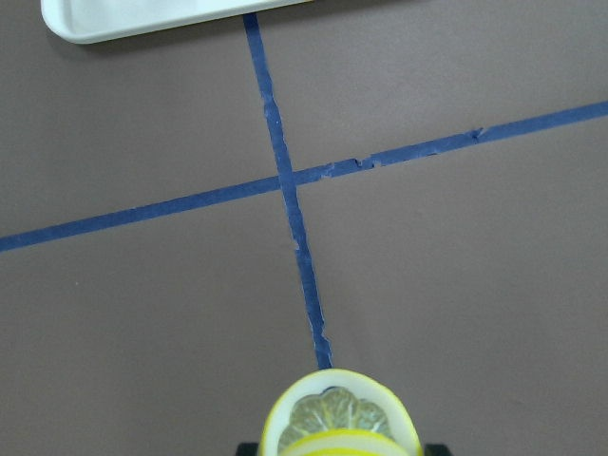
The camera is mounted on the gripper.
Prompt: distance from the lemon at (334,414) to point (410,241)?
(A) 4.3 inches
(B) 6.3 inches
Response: (B)

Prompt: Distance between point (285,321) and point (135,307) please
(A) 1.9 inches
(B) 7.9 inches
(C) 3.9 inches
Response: (C)

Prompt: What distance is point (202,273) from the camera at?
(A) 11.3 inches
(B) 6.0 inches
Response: (A)

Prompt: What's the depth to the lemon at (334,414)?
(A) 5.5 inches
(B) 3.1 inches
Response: (A)

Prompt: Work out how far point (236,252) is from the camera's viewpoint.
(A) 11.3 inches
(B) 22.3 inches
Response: (A)

